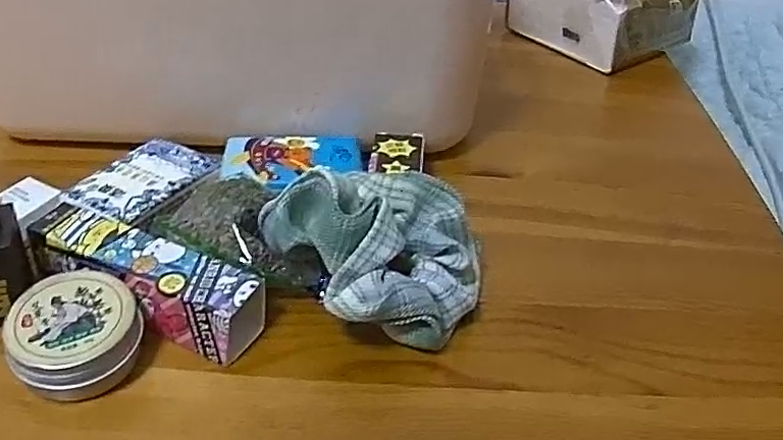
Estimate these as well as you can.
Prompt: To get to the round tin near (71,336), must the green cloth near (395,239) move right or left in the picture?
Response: left

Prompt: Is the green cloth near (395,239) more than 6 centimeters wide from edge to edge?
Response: yes

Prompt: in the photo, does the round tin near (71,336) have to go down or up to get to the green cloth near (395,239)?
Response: up

